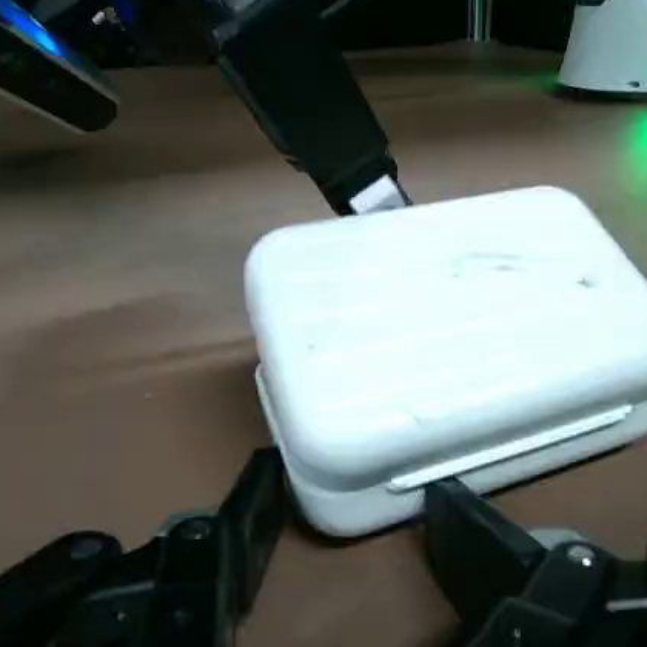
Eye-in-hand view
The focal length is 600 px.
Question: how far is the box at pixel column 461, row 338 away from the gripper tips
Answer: ~4.7 cm

